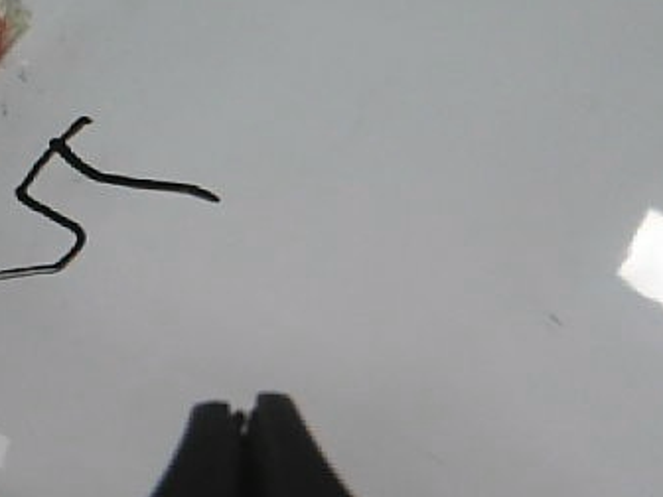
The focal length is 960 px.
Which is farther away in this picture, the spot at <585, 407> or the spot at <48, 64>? Probably the spot at <48, 64>.
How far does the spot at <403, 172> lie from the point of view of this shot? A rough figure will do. 12 inches.
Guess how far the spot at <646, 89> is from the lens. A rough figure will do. Approximately 12 inches.
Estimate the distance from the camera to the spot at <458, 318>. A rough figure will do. Close to 11 inches.
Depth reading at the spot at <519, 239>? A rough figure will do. Roughly 11 inches from the viewpoint.
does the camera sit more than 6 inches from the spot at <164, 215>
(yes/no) Yes
